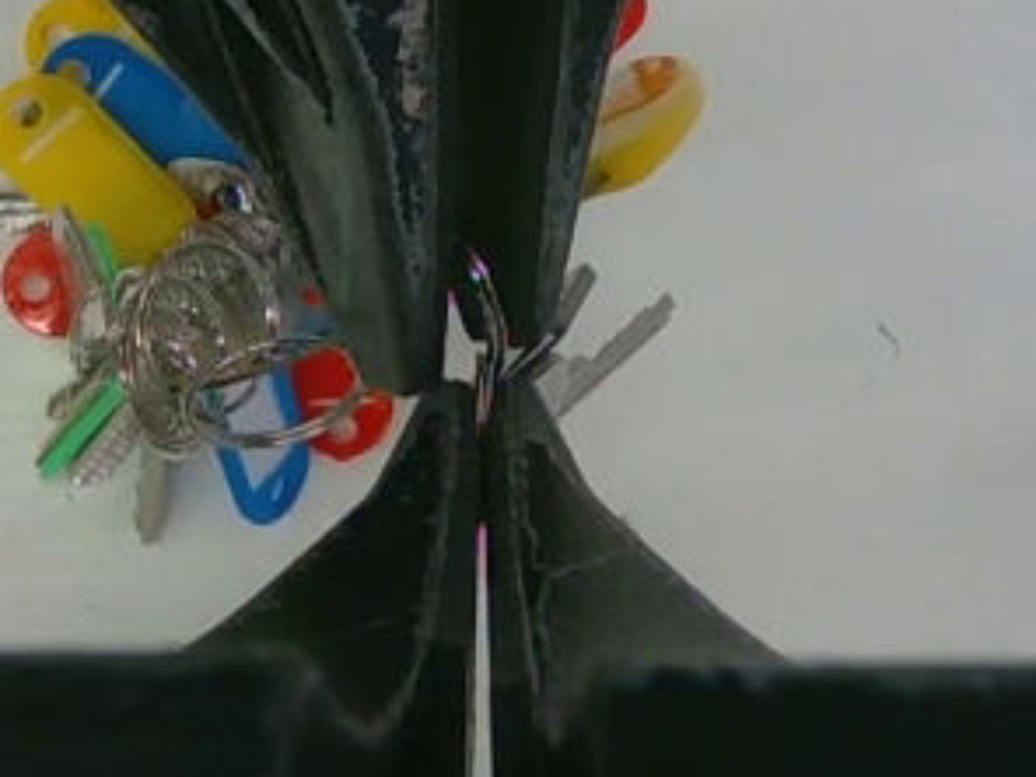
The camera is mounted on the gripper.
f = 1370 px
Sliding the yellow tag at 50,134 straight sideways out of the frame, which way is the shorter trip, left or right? left
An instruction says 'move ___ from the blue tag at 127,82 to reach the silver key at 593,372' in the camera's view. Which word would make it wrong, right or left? left
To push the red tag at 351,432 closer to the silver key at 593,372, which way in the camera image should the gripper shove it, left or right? right
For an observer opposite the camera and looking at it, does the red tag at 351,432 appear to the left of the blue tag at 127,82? yes
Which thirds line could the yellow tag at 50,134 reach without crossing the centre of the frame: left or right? left
